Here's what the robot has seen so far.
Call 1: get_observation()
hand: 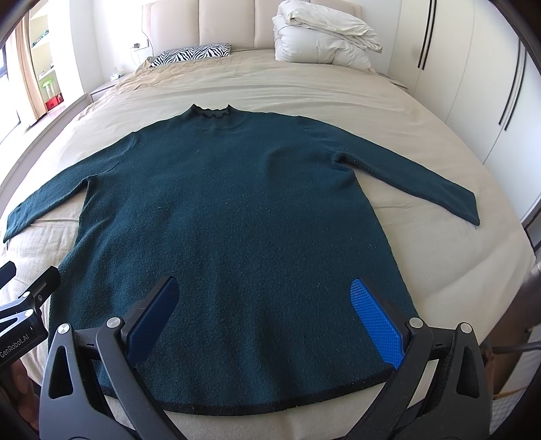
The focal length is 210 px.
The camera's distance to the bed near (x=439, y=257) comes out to 23.2 centimetres.
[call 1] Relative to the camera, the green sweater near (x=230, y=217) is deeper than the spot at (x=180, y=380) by 12.2 centimetres.
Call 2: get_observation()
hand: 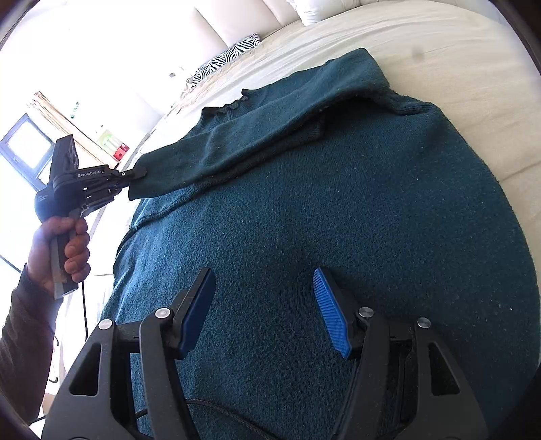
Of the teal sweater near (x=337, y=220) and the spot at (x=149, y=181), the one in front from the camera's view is the teal sweater near (x=337, y=220).
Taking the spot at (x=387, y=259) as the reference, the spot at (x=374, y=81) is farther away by 4.1 centimetres.
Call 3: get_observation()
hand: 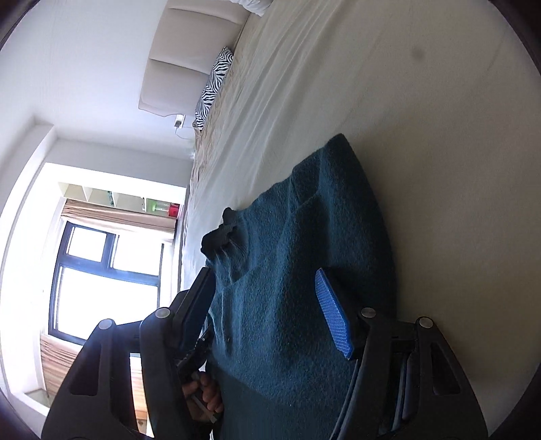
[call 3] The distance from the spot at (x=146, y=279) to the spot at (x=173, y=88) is 222.7 centimetres.
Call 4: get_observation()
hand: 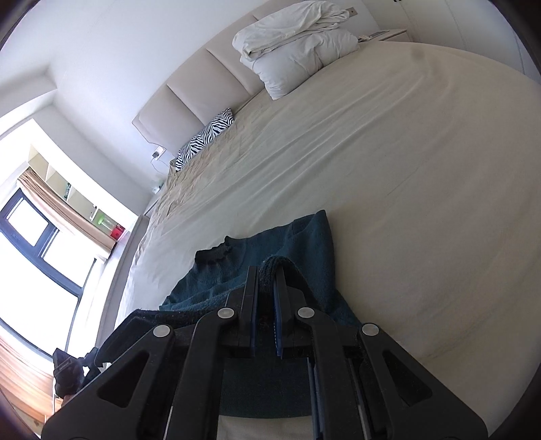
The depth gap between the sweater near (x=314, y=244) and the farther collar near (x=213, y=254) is 15.3 centimetres.
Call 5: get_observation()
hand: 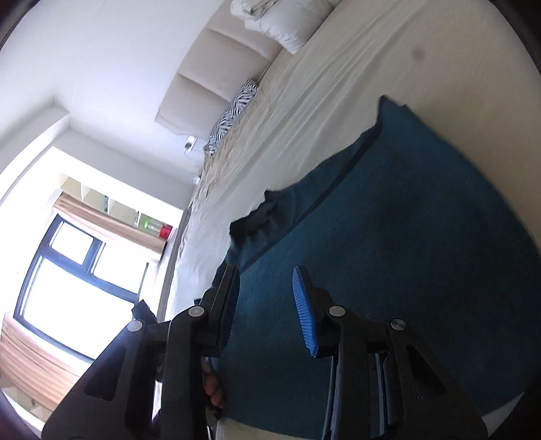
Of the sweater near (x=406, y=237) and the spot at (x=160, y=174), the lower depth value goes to the sweater near (x=406, y=237).
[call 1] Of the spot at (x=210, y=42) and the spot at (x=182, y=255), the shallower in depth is the spot at (x=182, y=255).
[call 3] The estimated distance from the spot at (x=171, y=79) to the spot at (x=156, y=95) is 23.3 centimetres.
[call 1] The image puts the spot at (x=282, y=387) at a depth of 14.5 centimetres.
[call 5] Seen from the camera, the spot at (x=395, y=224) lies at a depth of 13.4 centimetres.
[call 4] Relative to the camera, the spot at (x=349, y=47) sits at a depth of 75.3 centimetres.
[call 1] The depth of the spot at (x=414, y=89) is 126.8 centimetres.
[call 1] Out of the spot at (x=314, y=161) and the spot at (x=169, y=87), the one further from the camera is the spot at (x=169, y=87).
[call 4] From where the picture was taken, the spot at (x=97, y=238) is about 201.4 centimetres away.
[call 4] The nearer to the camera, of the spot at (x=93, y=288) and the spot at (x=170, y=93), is the spot at (x=170, y=93).
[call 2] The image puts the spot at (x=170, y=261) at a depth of 20.1 centimetres.
